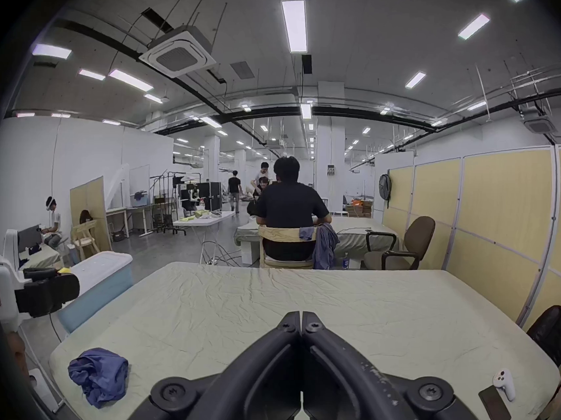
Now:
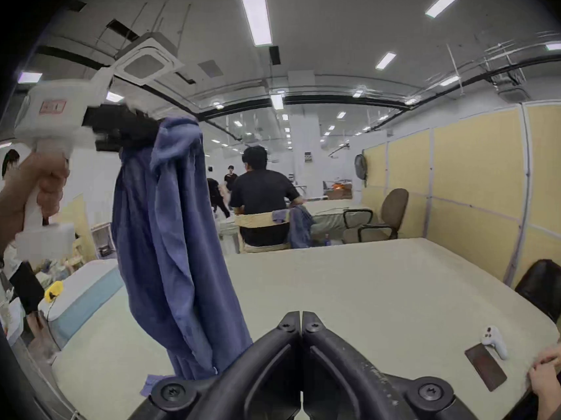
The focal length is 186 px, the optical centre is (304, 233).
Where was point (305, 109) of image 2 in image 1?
[333, 121]
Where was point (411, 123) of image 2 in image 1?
[436, 145]
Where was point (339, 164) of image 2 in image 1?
[359, 179]
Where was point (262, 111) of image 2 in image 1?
[289, 118]
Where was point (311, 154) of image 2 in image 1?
[334, 167]
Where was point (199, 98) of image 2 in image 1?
[228, 98]
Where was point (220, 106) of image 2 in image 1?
[249, 109]
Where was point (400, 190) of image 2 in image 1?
[426, 218]
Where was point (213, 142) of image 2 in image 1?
[237, 143]
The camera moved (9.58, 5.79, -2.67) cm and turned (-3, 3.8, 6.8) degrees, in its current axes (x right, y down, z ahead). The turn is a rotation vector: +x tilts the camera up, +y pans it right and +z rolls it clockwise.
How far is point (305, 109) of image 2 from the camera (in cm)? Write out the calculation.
Match in image 1: (333, 121)
Lens distortion: too large to triangulate
Depth by eye ≈ 581.3 cm
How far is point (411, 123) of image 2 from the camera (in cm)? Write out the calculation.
Match in image 1: (436, 145)
Lens distortion: too large to triangulate
Depth by eye ≈ 621.6 cm
